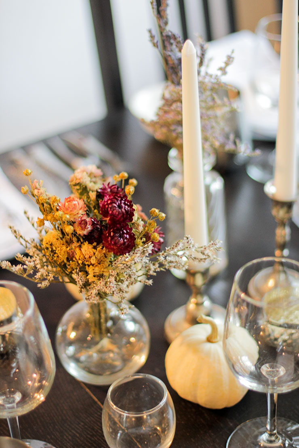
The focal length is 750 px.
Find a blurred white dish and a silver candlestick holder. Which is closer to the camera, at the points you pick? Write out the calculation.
Blurred white dish: pixel (232, 77), depth ≈ 133.2 cm
Silver candlestick holder: pixel (192, 305), depth ≈ 83.8 cm
Compare the depths: 83.8 < 133.2
Answer: silver candlestick holder
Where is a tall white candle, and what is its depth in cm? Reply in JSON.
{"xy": [192, 149], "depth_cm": 74.5}
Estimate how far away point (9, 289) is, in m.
0.744
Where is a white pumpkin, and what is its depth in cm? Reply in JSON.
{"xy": [205, 366], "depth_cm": 74.7}
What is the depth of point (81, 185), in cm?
74.2
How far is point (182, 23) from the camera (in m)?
1.526
